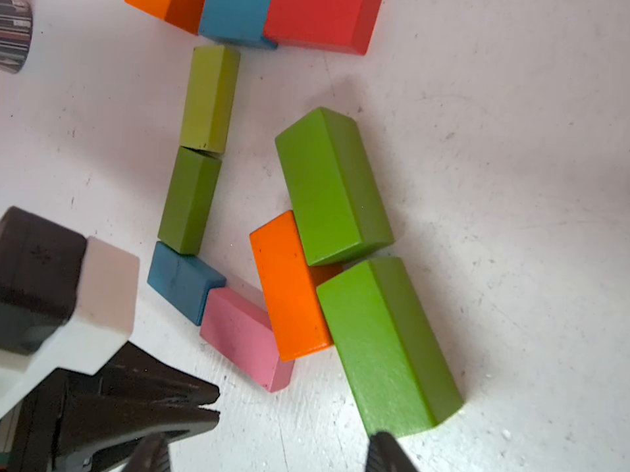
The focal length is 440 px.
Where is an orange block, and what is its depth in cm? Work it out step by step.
Position in the image: (290, 286)
Edge pixels: (264, 292), (335, 274)
Apparent size = √((335 - 264)² + (292 - 274)²) = 73 px
True size ≈ 3.5 cm
Depth = focal length × true size / apparent size = 440 × 3.5 / 73 = 21.1 cm
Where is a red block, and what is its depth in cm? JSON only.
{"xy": [323, 15], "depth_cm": 21.6}
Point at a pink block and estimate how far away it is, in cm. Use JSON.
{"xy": [245, 338], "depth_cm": 23.8}
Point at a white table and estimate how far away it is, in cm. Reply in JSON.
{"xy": [619, 153], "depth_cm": 14.8}
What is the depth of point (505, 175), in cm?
17.1
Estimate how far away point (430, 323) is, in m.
0.187
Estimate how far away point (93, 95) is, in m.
0.408
